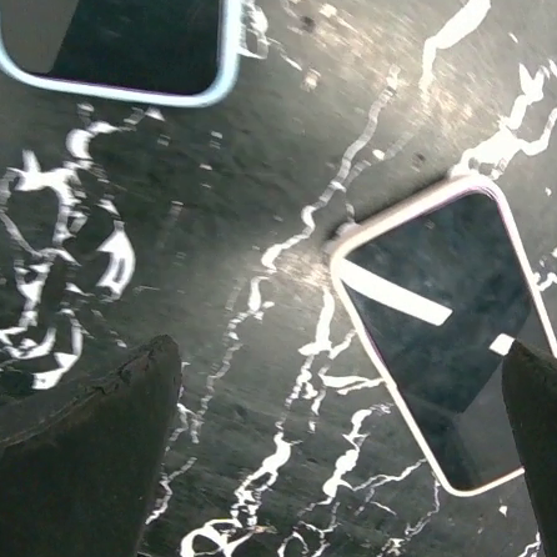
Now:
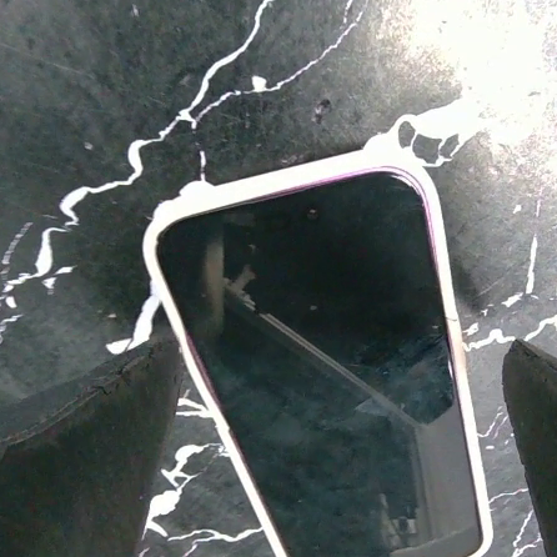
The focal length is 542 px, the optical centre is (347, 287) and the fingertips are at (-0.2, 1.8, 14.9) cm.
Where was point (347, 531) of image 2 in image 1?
[484, 443]
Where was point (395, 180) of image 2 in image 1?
[478, 194]
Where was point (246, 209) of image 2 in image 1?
[386, 235]
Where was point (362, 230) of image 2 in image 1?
[461, 228]
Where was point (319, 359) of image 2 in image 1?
[448, 320]
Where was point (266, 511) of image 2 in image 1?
[426, 441]
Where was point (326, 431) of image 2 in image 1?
[460, 370]
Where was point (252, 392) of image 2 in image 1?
[408, 354]
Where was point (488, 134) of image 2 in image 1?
[523, 151]
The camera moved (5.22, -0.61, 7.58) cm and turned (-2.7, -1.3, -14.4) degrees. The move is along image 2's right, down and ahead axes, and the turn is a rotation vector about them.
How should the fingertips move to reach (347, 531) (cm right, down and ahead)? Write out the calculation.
Same point in image 1: (484, 443)
Lens distortion: small
Without the rotation = (484, 443) rotated by (2.7, 1.3, 14.4) degrees = (455, 447)
Shift in x = 455 - 347 = 108 px
Pixels from centre = 455 - 347 = 108 px
Depth = (focal length × move right - pixels from centre × move ahead) / shift = (542 × 5.22 - 108 × 7.58) / 108 = (2829.24 - 818.64) / 108 = 2010.6 / 108 = 18.6 cm
Right of the camera = (x - centre x) × depth / focal length = (347 - 347) × 18.6 / 542 = 0.0 cm
Down from the camera = (y - centre y) × depth / focal length = (531 - 287) × 18.6 / 542 = 8.4 cm
Offset = (right, down, depth) - fingertips = (0.0, 8.4, 18.6) - (-0.2, 1.8, 14.9) = (0.2, 6.6, 3.7) cm
Between the fingers? no
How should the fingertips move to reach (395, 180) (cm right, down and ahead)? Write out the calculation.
Same point in image 1: (478, 194)
Lens distortion: small
Without the rotation = (478, 194) rotated by (2.7, 1.3, 14.4) degrees = (515, 205)
Shift in x = 515 - 395 = 120 px
Pixels from centre = 515 - 347 = 168 px
Depth = (focal length × move right - pixels from centre × move ahead) / shift = (542 × 5.22 - 168 × 7.58) / 120 = (2829.24 - 1273.44) / 120 = 1555.8 / 120 = 13.0 cm
Right of the camera = (x - centre x) × depth / focal length = (395 - 347) × 13.0 / 542 = 1.2 cm
Down from the camera = (y - centre y) × depth / focal length = (180 - 287) × 13.0 / 542 = -2.6 cm
Offset = (right, down, depth) - fingertips = (1.2, -2.6, 13.0) - (-0.2, 1.8, 14.9) = (1.4, -4.4, -1.9) cm
Between the fingers? no
